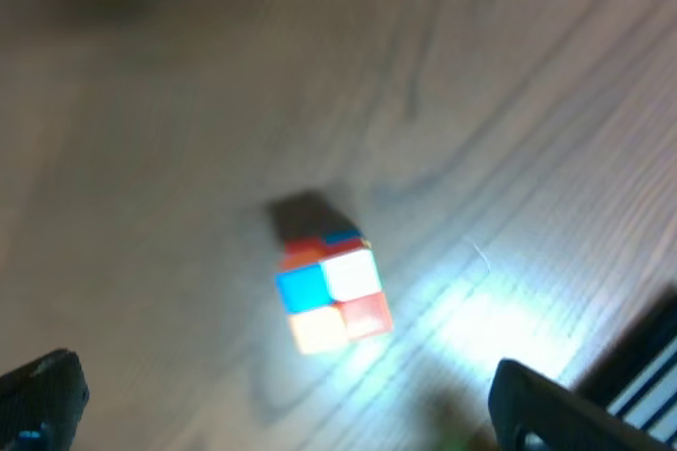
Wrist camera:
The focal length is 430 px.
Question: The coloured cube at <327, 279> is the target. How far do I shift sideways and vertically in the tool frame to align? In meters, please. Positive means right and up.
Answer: [0.024, -0.045]

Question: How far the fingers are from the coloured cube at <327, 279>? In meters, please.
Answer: 0.134

